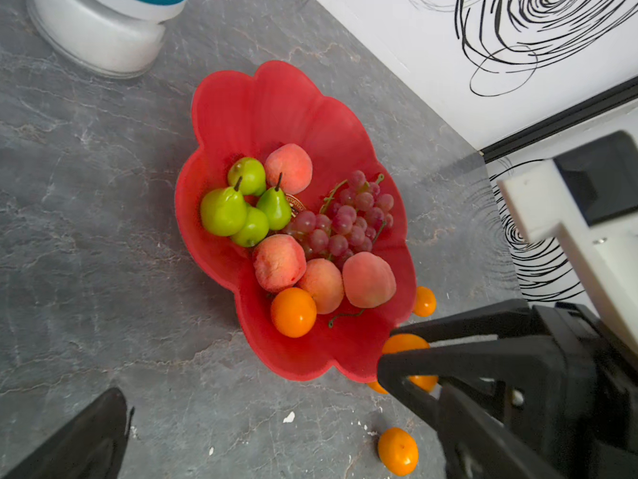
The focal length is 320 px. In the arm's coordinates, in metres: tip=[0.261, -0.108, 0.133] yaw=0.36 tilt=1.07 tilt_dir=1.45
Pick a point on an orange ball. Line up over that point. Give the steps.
Orange ball: pixel (402, 342)
Spot straight below the gripper: (136, 391)
Offset right in the picture ≈ 0.111 m
Offset up in the picture ≈ 0.022 m
Picture right, in the arm's axes = (cos(yaw), sin(yaw)) = (cos(0.36), sin(0.36)) = (0.936, 0.352)
Picture up, in the arm's axes = (-sin(yaw), cos(yaw)) = (-0.352, 0.936)
Move = offset right × picture right + offset up × picture up = 0.111 × (0.936, 0.352) + 0.022 × (-0.352, 0.936) = (0.096, 0.060) m
Target = tip + move = (0.261, -0.108) + (0.096, 0.060) = (0.357, -0.048) m
Length of the move = √(0.096² + 0.060²) = 0.113 m
Lined up already (within 0.02 m)? 0.113 ≥ 0.02, so no
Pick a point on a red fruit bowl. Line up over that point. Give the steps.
Red fruit bowl: pixel (256, 113)
Spot straight below the gripper: (136, 391)
Offset right in the picture ≈ 0.057 m
Offset up in the picture ≈ 0.203 m
Picture right, in the arm's axes = (cos(yaw), sin(yaw)) = (cos(0.36), sin(0.36)) = (0.936, 0.352)
Picture up, in the arm's axes = (-sin(yaw), cos(yaw)) = (-0.352, 0.936)
Move = offset right × picture right + offset up × picture up = 0.057 × (0.936, 0.352) + 0.203 × (-0.352, 0.936) = (-0.018, 0.210) m
Target = tip + move = (0.261, -0.108) + (-0.018, 0.210) = (0.243, 0.102) m
Length of the move = √((-0.018)² + 0.210²) = 0.211 m
Lined up already (within 0.02 m)? 0.211 ≥ 0.02, so no
